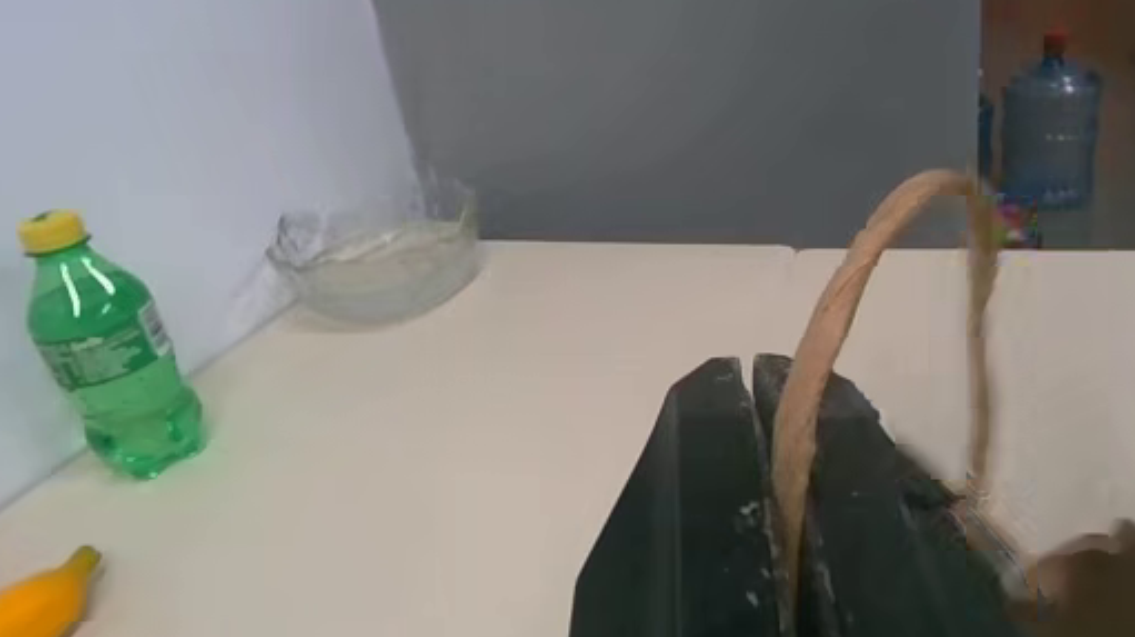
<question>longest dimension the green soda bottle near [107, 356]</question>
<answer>The real-world length of the green soda bottle near [107, 356] comes to approximately 16.0 cm.</answer>
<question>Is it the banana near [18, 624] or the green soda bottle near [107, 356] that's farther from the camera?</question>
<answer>Out of the banana near [18, 624] and the green soda bottle near [107, 356], the one further from the camera is the green soda bottle.</answer>
